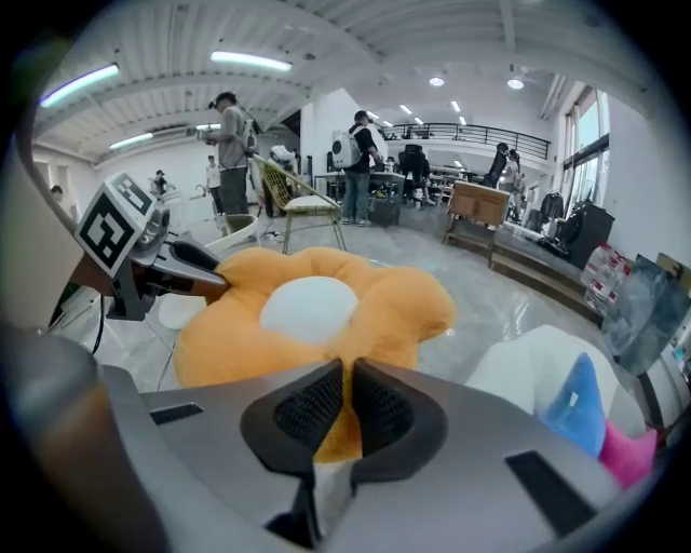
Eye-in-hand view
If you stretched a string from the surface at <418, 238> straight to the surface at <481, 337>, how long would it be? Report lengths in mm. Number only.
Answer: 1659
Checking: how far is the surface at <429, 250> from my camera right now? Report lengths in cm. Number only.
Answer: 173.1
